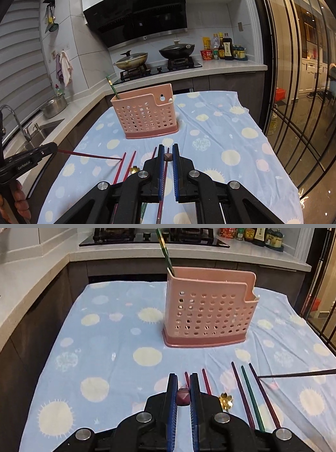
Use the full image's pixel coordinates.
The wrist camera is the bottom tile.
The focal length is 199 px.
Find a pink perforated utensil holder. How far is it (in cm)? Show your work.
Position in the image: (209, 314)
Edge pixels: (209, 346), (212, 268)
Size in the image = √((212 − 209)² + (346 − 268)²) = 78 px
True size ≈ 16.1 cm
Distance from the camera = focal length × true size ÷ size in the image = 199 × 16.1 ÷ 78 = 41.1 cm
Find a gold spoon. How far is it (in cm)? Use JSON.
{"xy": [226, 400], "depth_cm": 29.7}
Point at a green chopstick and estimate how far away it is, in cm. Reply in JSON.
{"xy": [164, 251], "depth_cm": 34.4}
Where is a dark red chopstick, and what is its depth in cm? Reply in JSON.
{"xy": [183, 397], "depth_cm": 12.1}
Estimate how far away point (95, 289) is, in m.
0.56
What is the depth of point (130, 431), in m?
0.06
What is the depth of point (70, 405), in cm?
25.7
